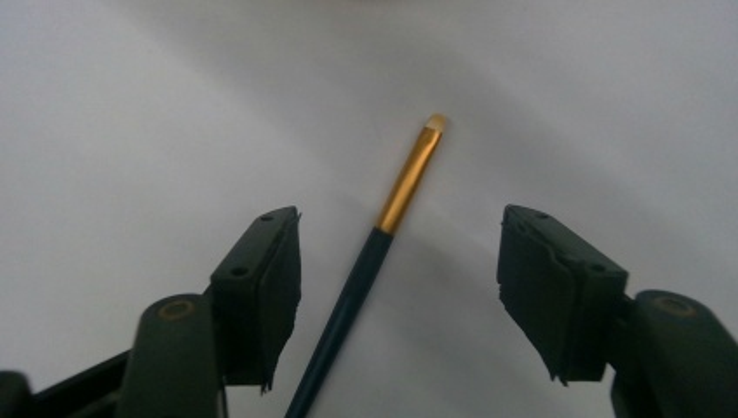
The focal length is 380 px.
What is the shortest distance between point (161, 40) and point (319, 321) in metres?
0.108

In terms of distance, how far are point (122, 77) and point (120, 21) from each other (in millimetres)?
18

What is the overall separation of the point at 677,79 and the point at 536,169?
0.182ft

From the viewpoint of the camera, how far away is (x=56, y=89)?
0.127 metres

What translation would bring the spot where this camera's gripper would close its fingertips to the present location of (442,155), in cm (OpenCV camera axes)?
(1.6, -2.4, 1.5)

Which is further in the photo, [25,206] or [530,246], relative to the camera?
[25,206]

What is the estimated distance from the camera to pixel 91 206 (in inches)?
5.07

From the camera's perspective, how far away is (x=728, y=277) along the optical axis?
0.129 m

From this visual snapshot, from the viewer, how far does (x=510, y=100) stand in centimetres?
12.6

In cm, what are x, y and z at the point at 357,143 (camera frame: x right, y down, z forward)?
(-0.4, -2.2, 12.7)

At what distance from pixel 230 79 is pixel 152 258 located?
0.219ft

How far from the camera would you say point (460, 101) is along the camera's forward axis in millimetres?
126

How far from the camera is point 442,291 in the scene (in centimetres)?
13.0

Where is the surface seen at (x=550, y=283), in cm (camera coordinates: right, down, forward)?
(3.6, 1.5, 7.5)

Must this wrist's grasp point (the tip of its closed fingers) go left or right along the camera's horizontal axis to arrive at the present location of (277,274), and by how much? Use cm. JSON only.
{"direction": "left", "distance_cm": 2.7}

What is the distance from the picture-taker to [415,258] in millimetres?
129

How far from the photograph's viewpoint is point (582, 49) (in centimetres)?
12.5

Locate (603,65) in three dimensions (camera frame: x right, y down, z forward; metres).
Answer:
(0.078, -0.048, 0.125)

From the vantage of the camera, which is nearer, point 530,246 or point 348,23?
point 530,246

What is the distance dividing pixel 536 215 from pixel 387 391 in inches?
3.20

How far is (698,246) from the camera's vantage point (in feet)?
0.422

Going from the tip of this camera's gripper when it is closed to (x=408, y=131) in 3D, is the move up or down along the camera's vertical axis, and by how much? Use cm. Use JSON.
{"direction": "up", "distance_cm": 3.2}

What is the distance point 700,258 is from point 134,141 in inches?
7.76

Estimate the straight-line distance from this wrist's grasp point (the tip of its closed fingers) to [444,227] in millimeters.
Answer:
23
